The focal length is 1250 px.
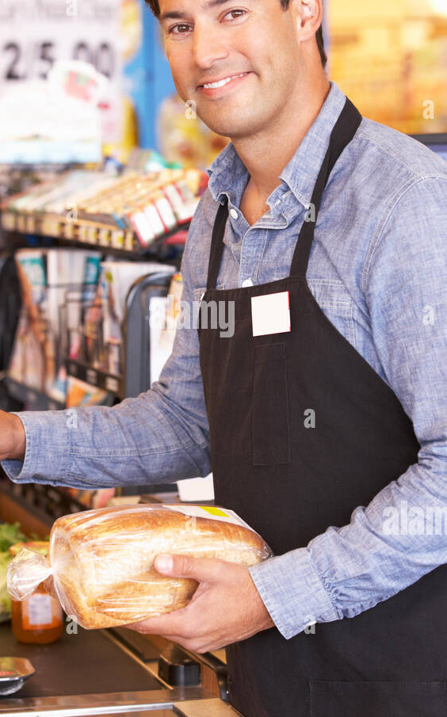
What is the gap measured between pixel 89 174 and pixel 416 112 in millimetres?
4131

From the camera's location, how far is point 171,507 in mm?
1777

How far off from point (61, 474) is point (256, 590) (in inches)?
24.5

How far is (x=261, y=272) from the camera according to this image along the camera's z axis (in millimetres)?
1914

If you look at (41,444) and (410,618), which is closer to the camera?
(410,618)

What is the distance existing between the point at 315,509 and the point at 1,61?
4856 mm

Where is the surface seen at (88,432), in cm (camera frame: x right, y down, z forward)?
(-24, 13, 218)

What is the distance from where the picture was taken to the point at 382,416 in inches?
68.8

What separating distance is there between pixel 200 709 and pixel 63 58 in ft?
15.4

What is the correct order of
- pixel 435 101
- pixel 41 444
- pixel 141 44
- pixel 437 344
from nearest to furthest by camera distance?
pixel 437 344 → pixel 41 444 → pixel 141 44 → pixel 435 101

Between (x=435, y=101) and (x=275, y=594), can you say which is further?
(x=435, y=101)

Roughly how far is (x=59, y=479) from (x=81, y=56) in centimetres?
434

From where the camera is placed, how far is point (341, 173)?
72.3 inches

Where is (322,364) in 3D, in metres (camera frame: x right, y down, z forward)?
(0.14, 0.01, 1.76)

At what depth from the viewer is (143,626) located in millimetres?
1656

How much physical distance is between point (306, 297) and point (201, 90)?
1.24 ft

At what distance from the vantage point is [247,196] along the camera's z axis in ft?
6.78

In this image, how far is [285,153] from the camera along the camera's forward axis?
6.36ft

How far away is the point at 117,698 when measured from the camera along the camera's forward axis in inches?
84.0

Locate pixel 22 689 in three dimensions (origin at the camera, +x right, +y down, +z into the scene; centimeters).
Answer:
(-36, 60, 225)

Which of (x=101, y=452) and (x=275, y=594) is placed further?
(x=101, y=452)

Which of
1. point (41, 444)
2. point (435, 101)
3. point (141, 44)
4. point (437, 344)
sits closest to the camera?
point (437, 344)

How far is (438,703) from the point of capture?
69.0 inches
